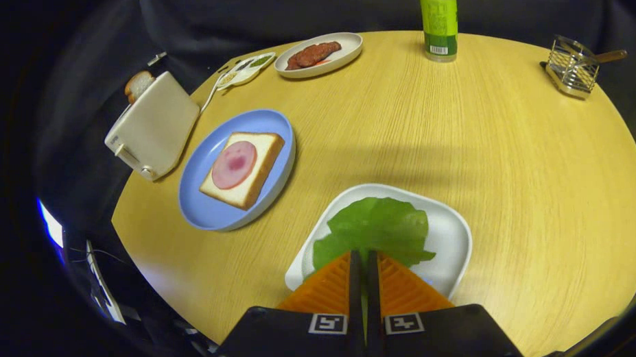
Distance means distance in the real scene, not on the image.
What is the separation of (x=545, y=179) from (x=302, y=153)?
30.1 cm

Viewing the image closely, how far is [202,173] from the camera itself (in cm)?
32.5

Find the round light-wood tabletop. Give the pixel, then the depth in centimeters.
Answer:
(470, 138), 21.2 centimeters

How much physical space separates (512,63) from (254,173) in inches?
19.21

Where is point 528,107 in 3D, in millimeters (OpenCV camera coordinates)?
(287, -114, 195)

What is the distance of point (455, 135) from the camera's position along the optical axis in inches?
8.76

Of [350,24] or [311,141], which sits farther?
[350,24]

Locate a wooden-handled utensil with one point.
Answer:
(610, 57)

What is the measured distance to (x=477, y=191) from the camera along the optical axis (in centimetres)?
18.2

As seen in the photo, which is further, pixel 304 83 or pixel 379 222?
pixel 304 83

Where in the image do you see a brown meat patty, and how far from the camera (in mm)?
[313, 55], 402 mm

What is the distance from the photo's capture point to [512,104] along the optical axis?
208mm

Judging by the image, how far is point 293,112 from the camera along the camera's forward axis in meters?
0.349

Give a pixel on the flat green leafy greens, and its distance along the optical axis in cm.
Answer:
(374, 229), 15.9 cm

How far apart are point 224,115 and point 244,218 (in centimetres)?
30.9

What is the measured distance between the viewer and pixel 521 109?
0.655 feet

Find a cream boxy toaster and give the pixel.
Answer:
(155, 121)

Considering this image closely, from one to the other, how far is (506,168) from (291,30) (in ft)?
2.403

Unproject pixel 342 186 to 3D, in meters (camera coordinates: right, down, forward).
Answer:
(0.026, 0.010, 0.246)

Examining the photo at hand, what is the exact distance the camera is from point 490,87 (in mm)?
237

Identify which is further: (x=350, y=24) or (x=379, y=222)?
(x=350, y=24)

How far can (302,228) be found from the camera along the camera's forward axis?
0.237 m

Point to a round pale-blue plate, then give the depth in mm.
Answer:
(206, 176), 301 mm
